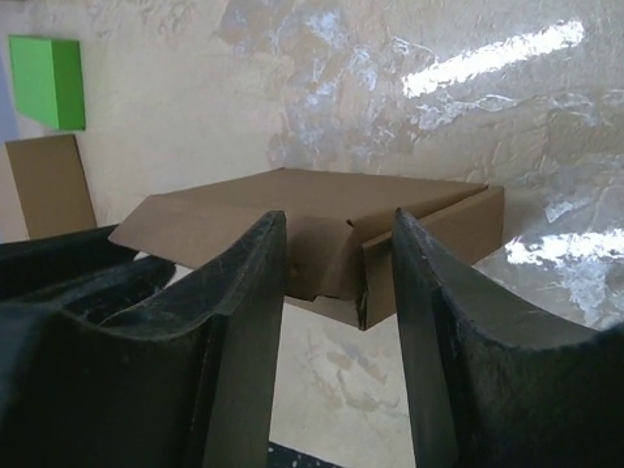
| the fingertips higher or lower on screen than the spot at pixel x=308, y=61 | lower |
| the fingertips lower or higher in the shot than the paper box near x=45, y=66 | lower |
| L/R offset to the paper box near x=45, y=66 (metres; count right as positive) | -0.274 |
